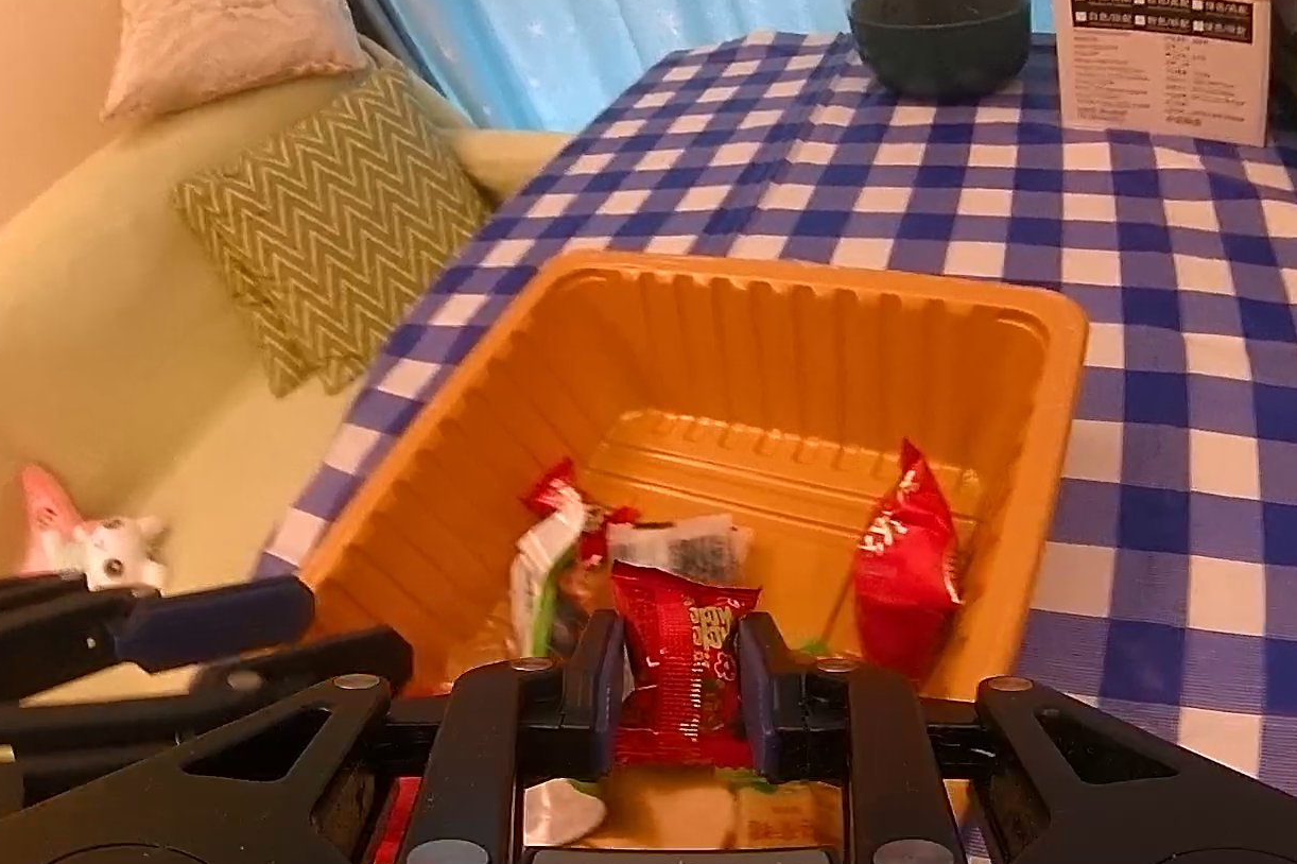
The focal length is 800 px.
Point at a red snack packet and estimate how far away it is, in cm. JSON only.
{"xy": [908, 551], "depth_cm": 21.5}
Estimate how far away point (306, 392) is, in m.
1.08
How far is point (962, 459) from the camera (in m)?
0.27
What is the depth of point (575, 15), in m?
1.02
